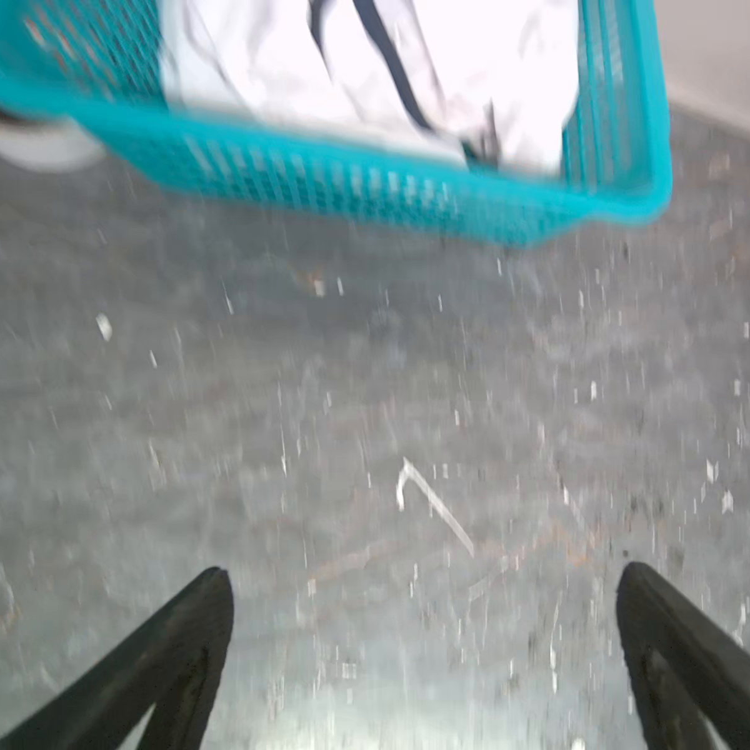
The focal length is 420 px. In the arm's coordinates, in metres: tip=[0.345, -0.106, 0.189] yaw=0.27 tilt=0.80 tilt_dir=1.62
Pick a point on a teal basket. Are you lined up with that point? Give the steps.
Teal basket: at (58, 58)
Going straight down, the gripper lands at: (359, 541)
Offset right in the image ~ -0.170 m
Offset up in the image ~ 0.229 m
Image right, in the arm's axes = (cos(yaw), sin(yaw)) = (cos(0.27), sin(0.27)) = (0.964, 0.267)
Image up, in the arm's axes = (-sin(yaw), cos(yaw)) = (-0.267, 0.964)
Move = offset right * image right + offset up * image up = -0.170 * (0.964, 0.267) + 0.229 * (-0.267, 0.964) = (-0.225, 0.175) m
New position = tip + move = (0.345, -0.106) + (-0.225, 0.175) = (0.120, 0.069) m
Distance to move = sqrt((-0.225)**2 + 0.175**2) = 0.285 m
Lined up (within 0.02 m)? 0.285 >= 0.02, so no
